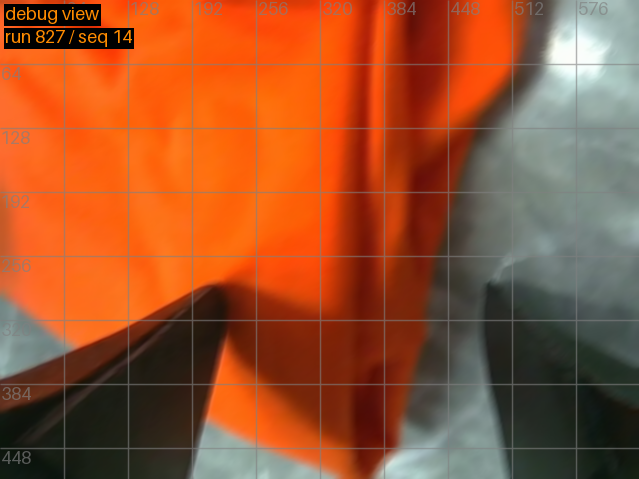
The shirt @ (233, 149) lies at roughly 6 in from the camera.
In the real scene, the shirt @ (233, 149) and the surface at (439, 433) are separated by 4 in, point to point.
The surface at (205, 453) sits 10 in from the camera.
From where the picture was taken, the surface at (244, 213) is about 6 in away.
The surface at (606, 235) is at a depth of 5 in.
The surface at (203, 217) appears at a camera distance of 6 in.
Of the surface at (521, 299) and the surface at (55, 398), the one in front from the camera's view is the surface at (55, 398).
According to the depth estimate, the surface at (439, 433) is 7 in from the camera.
